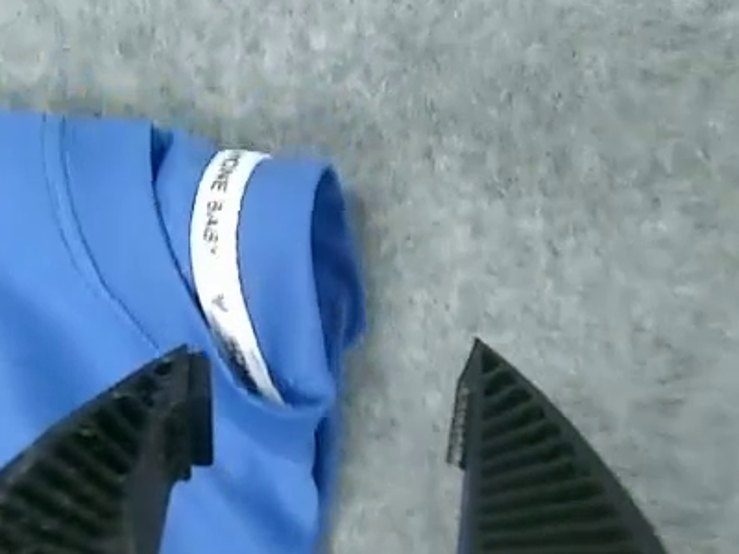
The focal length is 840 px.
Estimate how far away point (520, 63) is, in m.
0.215
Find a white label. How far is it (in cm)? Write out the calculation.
Position in the image: (224, 261)
Edges: (226, 150), (238, 366)
Size in pixels = √((238 − 226)² + (366 − 150)²) = 216 px
Actual size ≈ 5.2 cm
Distance from the camera = focal length × actual size ÷ size in pixels = 840 × 5.2 ÷ 216 = 20.2 cm
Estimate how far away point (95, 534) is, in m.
0.094
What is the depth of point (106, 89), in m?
0.208
